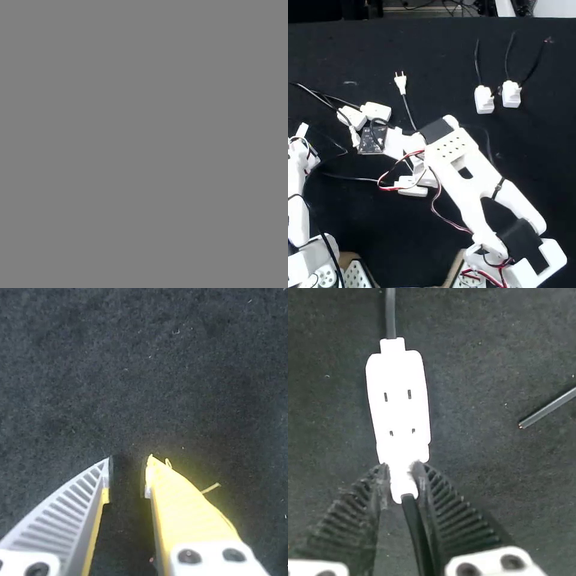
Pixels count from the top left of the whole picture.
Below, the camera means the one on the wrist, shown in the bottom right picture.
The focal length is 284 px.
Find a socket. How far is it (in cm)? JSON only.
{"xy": [398, 401], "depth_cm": 14.2}
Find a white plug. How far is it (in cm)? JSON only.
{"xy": [404, 487], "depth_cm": 13.0}
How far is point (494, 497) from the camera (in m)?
0.191
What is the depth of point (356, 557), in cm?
8.2
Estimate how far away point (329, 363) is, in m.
0.151
